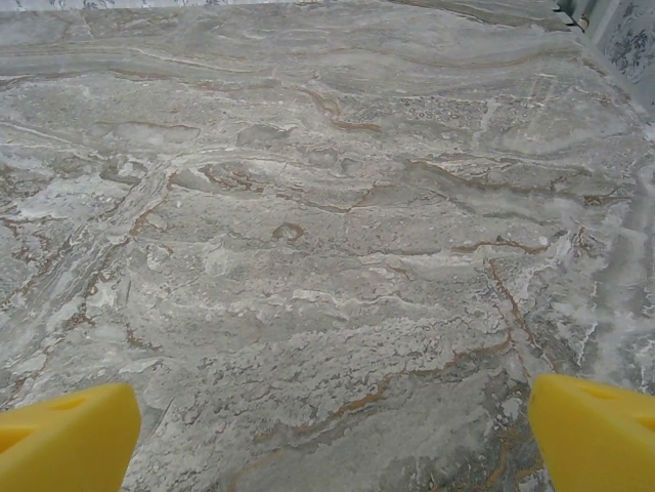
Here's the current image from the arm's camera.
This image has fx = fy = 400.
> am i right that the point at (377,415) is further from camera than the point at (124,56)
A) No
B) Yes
A)
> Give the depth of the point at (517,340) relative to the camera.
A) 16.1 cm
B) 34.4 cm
A)
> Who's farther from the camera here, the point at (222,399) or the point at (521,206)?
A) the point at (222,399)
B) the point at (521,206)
B)
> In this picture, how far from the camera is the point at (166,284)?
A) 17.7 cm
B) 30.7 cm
A)
